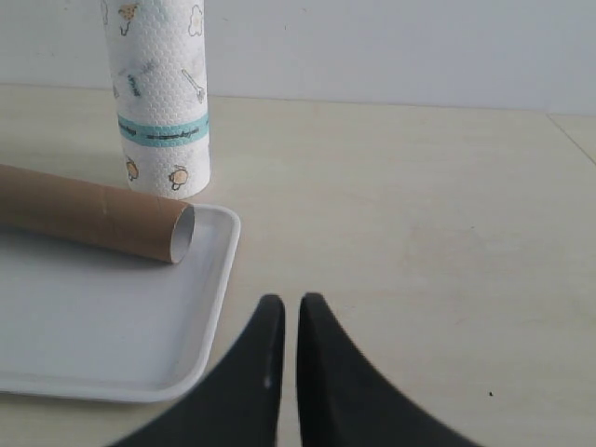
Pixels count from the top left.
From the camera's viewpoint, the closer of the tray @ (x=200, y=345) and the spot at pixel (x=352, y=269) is the tray @ (x=200, y=345).
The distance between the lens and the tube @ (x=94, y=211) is 357 millimeters.
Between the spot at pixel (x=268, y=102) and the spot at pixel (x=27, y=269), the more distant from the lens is the spot at pixel (x=268, y=102).
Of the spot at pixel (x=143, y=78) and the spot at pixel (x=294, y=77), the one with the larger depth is the spot at pixel (x=294, y=77).
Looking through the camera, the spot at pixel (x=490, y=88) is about 646 millimeters away.
